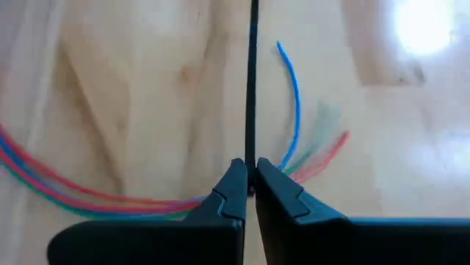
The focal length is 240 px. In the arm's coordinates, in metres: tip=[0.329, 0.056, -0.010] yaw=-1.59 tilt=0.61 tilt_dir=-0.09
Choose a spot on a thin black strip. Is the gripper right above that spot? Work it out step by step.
Thin black strip: pixel (253, 47)
Where the gripper would land: (253, 175)
Offset right in the picture ≈ 0.002 m
Offset up in the picture ≈ 0.076 m
Picture right, in the arm's axes = (cos(yaw), sin(yaw)) = (cos(-1.59), sin(-1.59)) = (-0.019, -1.000)
Picture up, in the arm's axes = (-sin(yaw), cos(yaw)) = (1.000, -0.019)
Move = offset right × picture right + offset up × picture up = 0.002 × (-0.019, -1.000) + 0.076 × (1.000, -0.019) = (0.076, -0.003) m
Target = tip + move = (0.329, 0.056) + (0.076, -0.003) = (0.405, 0.053) m
Length of the move = √(0.076² + (-0.003)²) = 0.076 m
Lined up (within 0.02 m)? 0.076 ≥ 0.02, so no
